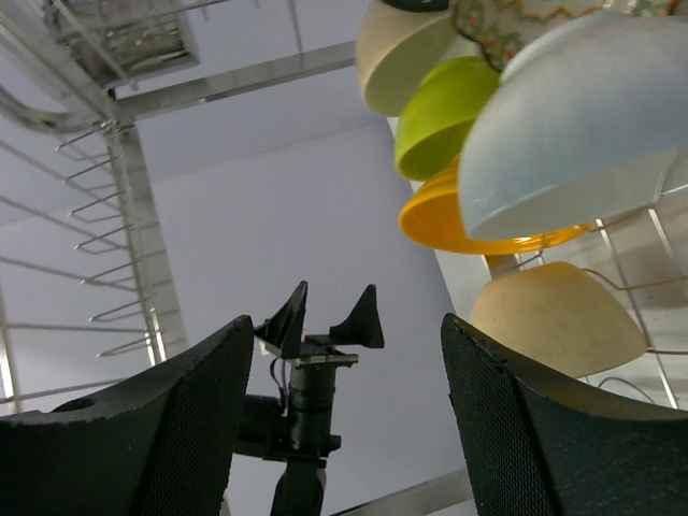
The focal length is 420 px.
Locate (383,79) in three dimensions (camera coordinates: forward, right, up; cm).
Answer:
(28.5, 2.1, 12.6)

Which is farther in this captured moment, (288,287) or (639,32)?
(288,287)

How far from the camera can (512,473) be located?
0.296 feet

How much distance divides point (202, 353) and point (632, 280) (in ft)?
1.016

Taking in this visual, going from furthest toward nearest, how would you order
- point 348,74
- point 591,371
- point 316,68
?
point 348,74, point 316,68, point 591,371

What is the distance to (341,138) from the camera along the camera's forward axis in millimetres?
890

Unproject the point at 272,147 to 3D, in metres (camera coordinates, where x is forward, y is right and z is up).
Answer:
(0.862, -0.164, 0.239)

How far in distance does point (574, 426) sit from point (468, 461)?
0.066m

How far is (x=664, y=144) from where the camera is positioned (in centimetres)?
11.3

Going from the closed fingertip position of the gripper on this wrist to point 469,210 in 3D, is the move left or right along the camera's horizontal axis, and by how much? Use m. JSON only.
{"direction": "right", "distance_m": 0.046}

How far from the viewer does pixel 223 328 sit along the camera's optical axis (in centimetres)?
13.3

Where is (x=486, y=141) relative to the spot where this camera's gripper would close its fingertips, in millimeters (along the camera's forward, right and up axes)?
(-1, 49, 61)

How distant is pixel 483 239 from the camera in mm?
192

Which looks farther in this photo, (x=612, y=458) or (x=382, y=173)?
(x=382, y=173)

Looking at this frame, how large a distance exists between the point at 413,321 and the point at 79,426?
79.2 centimetres

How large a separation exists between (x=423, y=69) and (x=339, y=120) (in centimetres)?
57.3

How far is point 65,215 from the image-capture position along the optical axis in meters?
0.839

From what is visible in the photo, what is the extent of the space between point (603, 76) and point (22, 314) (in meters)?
0.994

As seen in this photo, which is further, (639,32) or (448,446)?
(448,446)

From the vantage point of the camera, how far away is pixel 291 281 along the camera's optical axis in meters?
0.834

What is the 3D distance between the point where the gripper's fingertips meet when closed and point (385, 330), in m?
0.686

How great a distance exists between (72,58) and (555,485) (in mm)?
370

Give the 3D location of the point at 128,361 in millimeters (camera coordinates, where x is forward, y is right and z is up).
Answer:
(794, -425, -184)

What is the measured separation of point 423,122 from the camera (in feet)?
0.859

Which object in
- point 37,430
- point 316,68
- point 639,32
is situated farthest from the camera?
point 316,68

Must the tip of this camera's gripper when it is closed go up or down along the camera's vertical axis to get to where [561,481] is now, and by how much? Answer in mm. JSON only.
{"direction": "down", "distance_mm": 18}

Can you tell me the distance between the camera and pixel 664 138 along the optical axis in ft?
0.371
